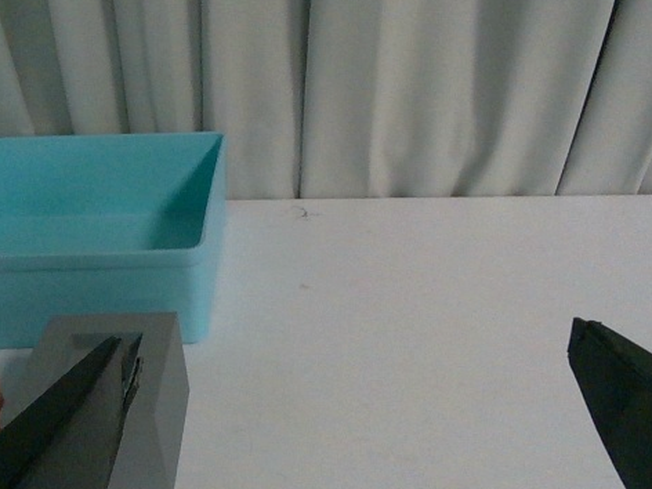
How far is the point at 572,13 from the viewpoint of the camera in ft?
1.904

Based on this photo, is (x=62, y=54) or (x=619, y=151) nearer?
(x=62, y=54)

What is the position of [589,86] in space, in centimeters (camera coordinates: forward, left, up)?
(63.6, -29.7, 18.0)

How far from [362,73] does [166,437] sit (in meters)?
0.420

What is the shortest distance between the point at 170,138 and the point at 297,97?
15.1 centimetres

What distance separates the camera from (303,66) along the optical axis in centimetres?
59.8

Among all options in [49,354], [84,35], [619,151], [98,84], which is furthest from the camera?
[619,151]

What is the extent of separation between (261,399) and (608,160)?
1.734ft

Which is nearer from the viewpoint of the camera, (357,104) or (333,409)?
(333,409)

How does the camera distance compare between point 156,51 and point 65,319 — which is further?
point 156,51

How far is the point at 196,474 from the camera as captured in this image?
0.376m

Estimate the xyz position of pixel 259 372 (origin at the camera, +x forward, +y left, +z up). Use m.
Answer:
(0.456, 0.056, -0.105)

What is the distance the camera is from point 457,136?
67.8 centimetres

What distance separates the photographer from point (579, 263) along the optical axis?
60.2cm

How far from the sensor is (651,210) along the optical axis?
0.699 metres

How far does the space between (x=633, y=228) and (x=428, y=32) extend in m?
0.330

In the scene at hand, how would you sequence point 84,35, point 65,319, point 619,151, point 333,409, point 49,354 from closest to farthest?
point 49,354 → point 65,319 → point 333,409 → point 84,35 → point 619,151

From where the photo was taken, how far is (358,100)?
24.17 inches

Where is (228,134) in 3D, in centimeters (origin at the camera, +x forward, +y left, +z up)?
(62.7, 11.3, 12.8)

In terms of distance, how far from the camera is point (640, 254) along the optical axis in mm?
618

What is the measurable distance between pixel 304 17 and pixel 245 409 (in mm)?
396

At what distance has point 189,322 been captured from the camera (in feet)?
1.509

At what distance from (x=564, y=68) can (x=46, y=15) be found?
0.565 m
